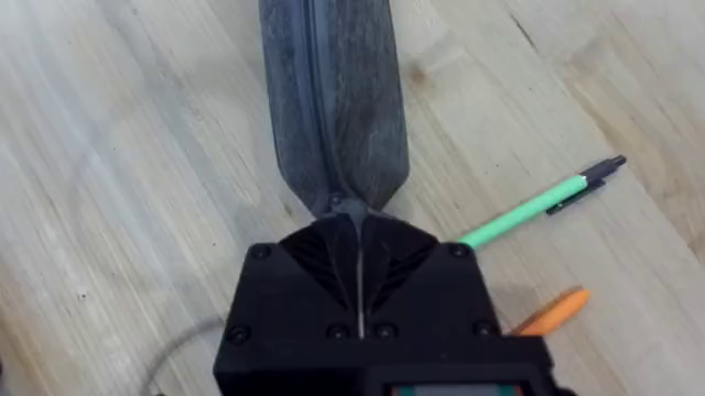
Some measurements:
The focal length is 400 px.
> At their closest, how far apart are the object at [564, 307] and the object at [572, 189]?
5 cm
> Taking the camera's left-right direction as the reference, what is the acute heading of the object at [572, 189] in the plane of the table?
28°
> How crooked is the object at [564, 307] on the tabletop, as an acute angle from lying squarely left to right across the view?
33°
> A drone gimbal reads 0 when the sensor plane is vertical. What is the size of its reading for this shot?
81°
